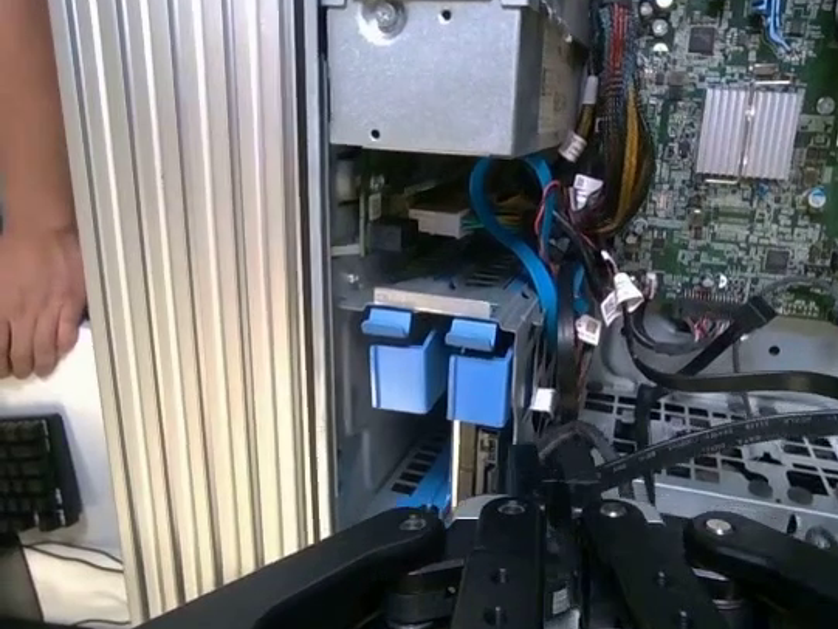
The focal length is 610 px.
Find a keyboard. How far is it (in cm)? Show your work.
Location: (31, 474)
Endpoints: (41, 415), (41, 530)
Apparent span = 530 - 415 = 115 px
Physical span ≈ 12.2 cm
Distance = focal length · physical span / apparent span = 610 · 12.2 / 115 = 64.7 cm
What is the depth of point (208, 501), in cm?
47.3
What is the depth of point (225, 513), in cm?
47.1
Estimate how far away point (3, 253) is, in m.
0.594
